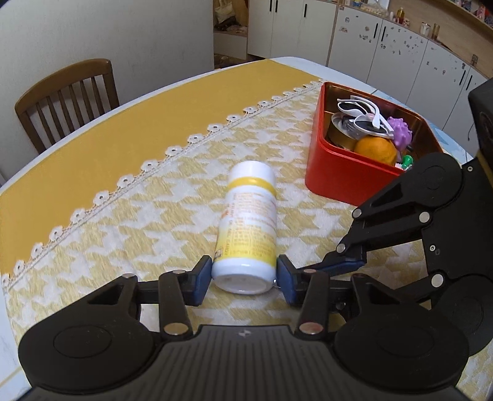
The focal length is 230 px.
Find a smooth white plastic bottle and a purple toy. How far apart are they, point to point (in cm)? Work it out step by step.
Smooth white plastic bottle: at (243, 267), depth ~ 13.3 cm
Purple toy: at (403, 137), depth ~ 25.6 cm
Difference across the image ~ 25.9 cm
Depth difference = 25.6 - 13.3 = 12.3 cm
Distance = sqrt(difference across the image**2 + depth difference**2) = sqrt(25.9**2 + 12.3**2) = 28.7 cm
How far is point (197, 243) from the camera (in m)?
0.20
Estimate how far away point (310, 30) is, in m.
1.60
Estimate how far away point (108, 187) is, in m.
0.23
